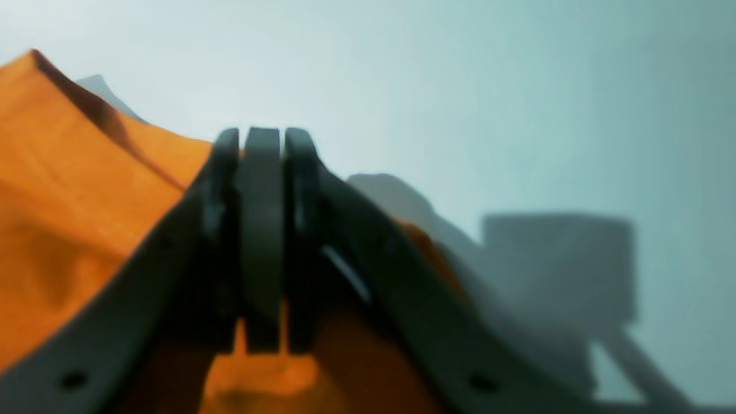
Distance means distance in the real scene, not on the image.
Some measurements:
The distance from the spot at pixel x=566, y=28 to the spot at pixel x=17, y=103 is 20.0 cm.
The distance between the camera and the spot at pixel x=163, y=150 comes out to 18.5 cm.
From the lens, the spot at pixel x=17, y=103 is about 18.2 cm away.
